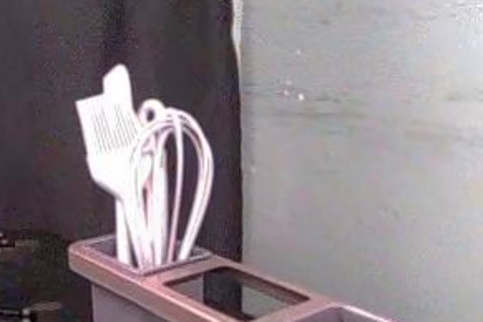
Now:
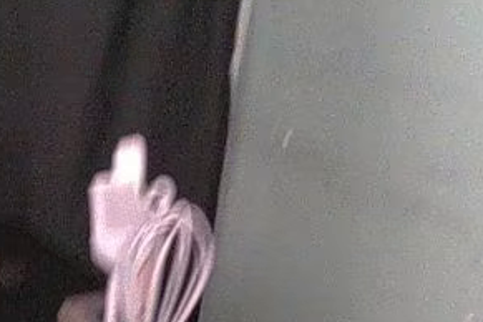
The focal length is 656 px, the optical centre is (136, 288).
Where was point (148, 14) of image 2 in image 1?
[139, 0]
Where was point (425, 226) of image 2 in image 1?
[459, 154]
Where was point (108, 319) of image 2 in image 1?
[120, 248]
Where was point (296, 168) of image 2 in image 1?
[314, 126]
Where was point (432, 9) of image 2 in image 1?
out of view
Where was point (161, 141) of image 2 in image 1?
hidden
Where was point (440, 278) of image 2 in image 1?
out of view
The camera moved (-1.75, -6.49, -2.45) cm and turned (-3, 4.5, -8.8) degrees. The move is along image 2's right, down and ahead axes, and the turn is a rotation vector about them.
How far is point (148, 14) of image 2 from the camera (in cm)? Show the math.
Match in image 1: (139, 0)
Lens distortion: small
Corrected for the turn = (139, 0) rotated by (3, -4.5, 8.8) degrees = (135, -42)
Parallax in y = -42 − 14 = -56 px
Pixels from centre = -42 − 288 = -330 px
Depth = (focal length × move down − pixels from centre × move ahead) / parallax = (656 × (-6.49) − (-330) × (-2.45)) / (-56) = (-4257.44 − 808.5) / (-56) = -5065.94 / (-56) = 90.5 cm
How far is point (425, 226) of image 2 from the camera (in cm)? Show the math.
Match in image 1: (459, 154)
Lens distortion: small
Corrected for the turn = (459, 154) rotated by (3, -4.5, 8.8) degrees = (419, 169)
Parallax in y = 169 − 226 = -57 px
Pixels from centre = 169 − 288 = -119 px
Depth = (focal length × move down − pixels from centre × move ahead) / parallax = (656 × (-6.49) − (-119) × (-2.45)) / (-57) = (-4257.44 − 291.55) / (-57) = -4548.99 / (-57) = 79.8 cm
